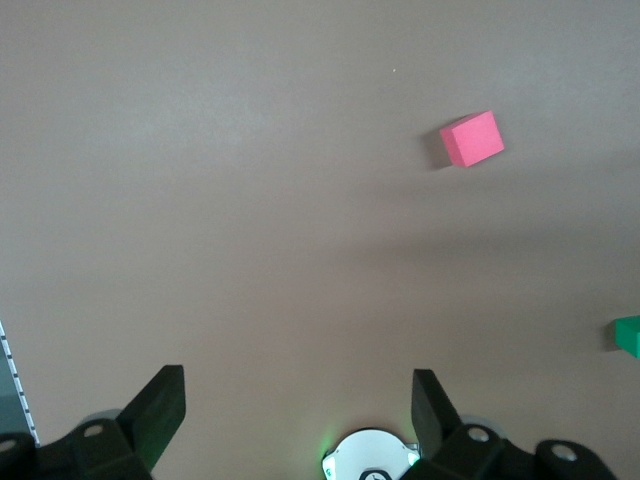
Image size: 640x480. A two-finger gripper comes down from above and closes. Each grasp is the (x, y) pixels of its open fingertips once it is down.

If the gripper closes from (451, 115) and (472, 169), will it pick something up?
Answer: Yes

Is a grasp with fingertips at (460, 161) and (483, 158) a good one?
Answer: No

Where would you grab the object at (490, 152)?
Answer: [[458, 114], [481, 163]]

